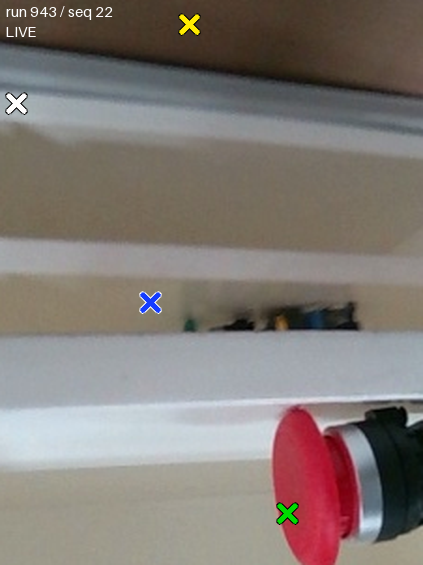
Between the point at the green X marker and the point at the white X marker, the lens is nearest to the point at the green X marker.
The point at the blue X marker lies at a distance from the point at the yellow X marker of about 4.2 inches.
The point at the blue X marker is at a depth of 11.4 inches.
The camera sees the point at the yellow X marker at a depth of 10.9 inches.
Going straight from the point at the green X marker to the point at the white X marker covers 7.1 inches.
